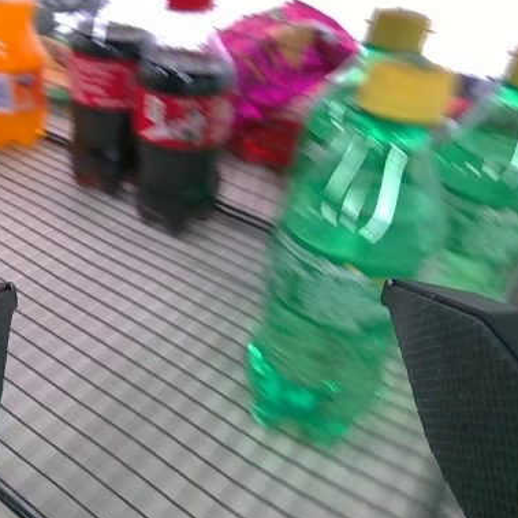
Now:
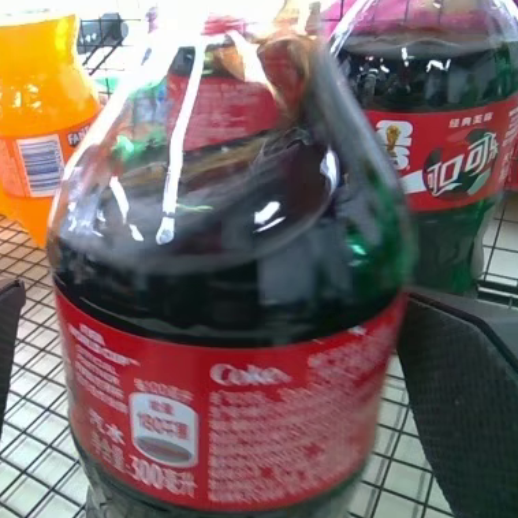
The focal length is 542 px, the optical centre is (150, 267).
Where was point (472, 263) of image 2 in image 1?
[205, 184]
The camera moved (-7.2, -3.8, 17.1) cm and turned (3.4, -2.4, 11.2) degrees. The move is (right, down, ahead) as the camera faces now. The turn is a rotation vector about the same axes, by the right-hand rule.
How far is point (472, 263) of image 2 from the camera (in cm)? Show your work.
Match in image 1: (205, 184)
Lens distortion: small
Corrected for the turn = (205, 184) rotated by (-3.4, 2.4, -11.2) degrees = (213, 205)
Parallax in x = 213 - 472 = -259 px
Pixels from centre = 213 - 150 = 63 px
Depth = (focal length * move right - pixels from centre * move ahead) / parallax = (542 * (-7.2) - 63 * 17.1) / (-259) = (-3902.4 - 1077.3) / (-259) = -4979.7 / (-259) = 19.2 cm
